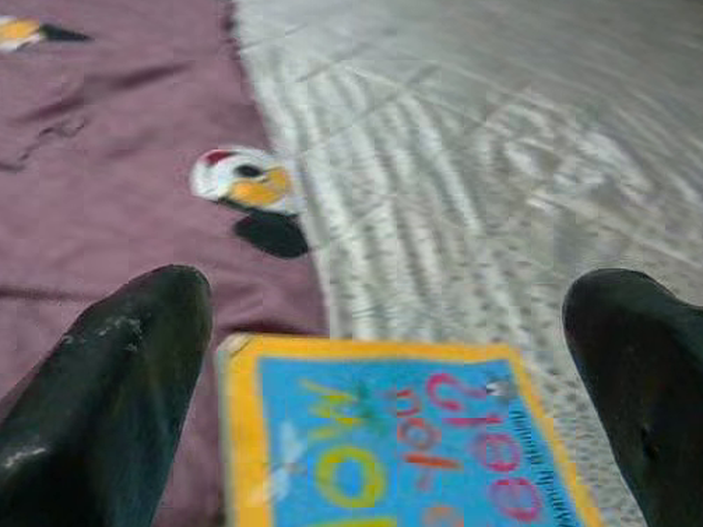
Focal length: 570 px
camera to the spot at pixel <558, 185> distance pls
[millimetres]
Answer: Close to 520 millimetres.
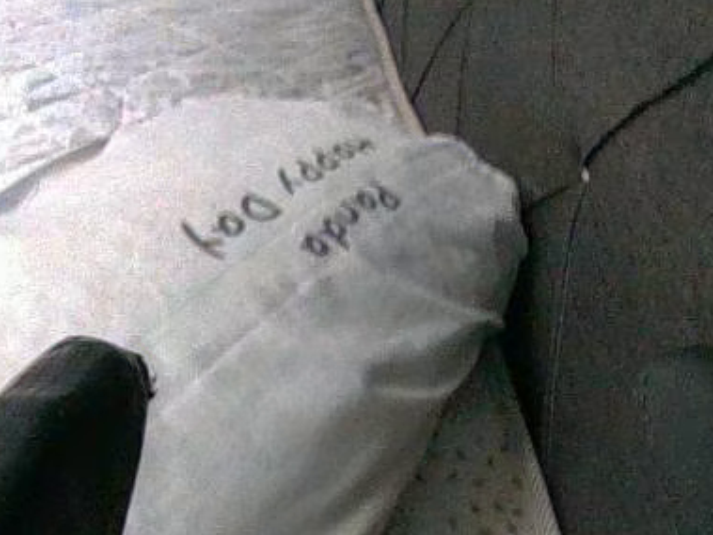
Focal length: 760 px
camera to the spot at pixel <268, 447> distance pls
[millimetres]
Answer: Close to 310 millimetres.
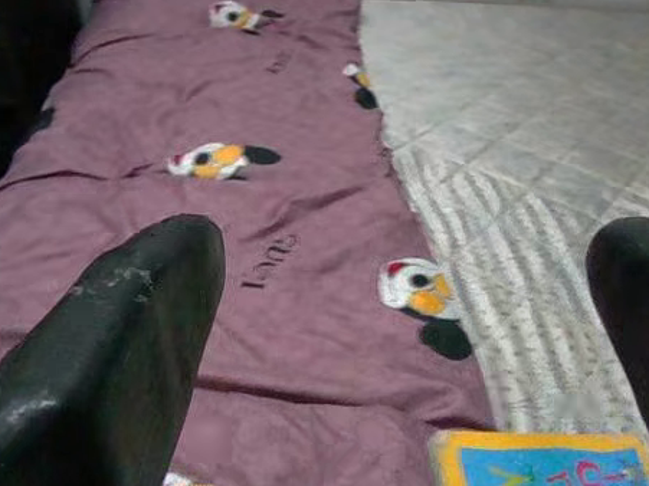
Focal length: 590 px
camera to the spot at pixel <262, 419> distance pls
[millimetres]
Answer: Close to 401 millimetres.
